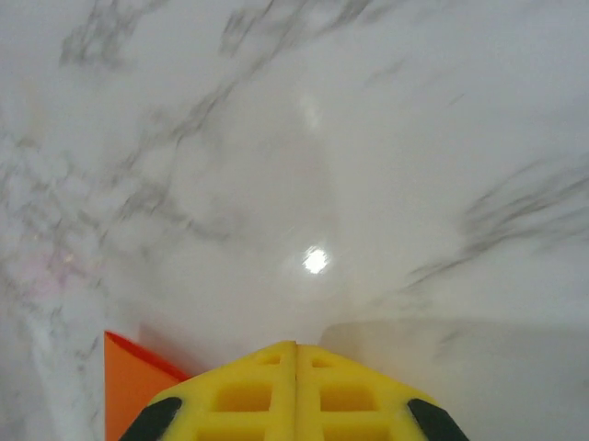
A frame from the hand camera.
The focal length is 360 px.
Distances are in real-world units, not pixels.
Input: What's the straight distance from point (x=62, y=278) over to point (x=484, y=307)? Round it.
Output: Straight line: 20 centimeters.
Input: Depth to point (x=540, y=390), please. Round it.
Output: The camera is 7 centimeters from point (x=540, y=390).
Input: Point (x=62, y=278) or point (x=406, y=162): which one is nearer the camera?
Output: Point (x=406, y=162), by the look of it.
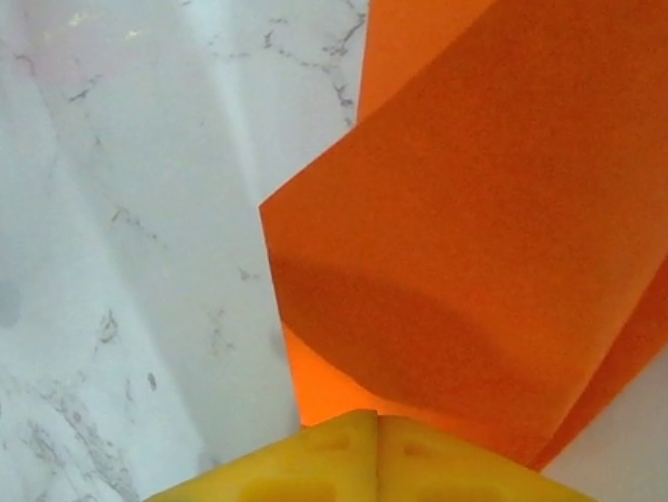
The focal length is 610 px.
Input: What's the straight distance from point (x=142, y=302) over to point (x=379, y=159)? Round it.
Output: Straight line: 10 centimeters.
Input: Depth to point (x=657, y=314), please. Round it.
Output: The camera is 8 centimeters from point (x=657, y=314).
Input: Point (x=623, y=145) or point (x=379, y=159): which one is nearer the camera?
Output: Point (x=623, y=145), by the look of it.
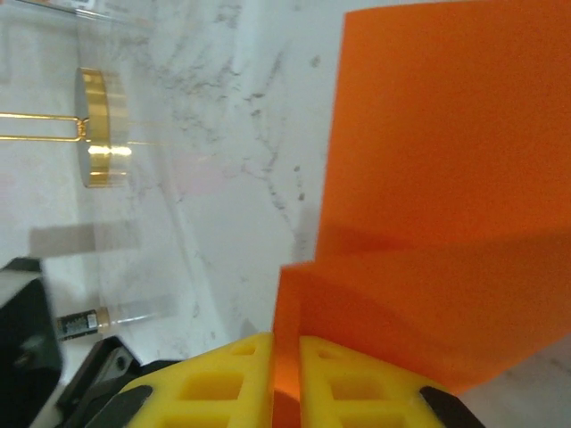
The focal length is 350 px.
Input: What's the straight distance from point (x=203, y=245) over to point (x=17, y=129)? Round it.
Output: Straight line: 57 centimeters.
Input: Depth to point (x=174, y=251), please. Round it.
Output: The camera is 24 centimeters from point (x=174, y=251).
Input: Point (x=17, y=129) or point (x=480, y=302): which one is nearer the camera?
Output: Point (x=480, y=302), by the look of it.
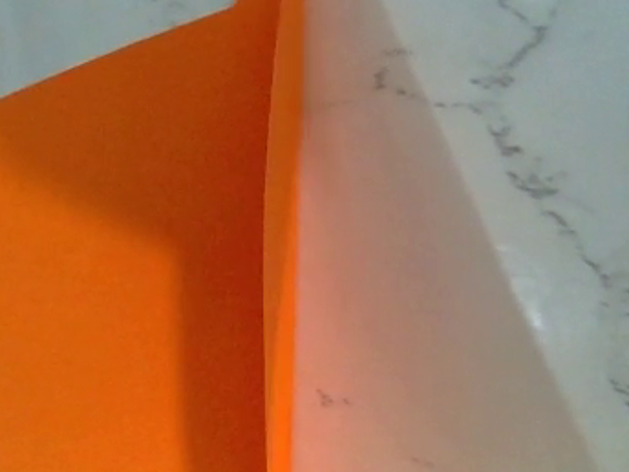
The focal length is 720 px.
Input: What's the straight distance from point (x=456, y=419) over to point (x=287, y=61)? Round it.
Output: Straight line: 6 centimeters.
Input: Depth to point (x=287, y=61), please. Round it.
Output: The camera is 12 centimeters from point (x=287, y=61).
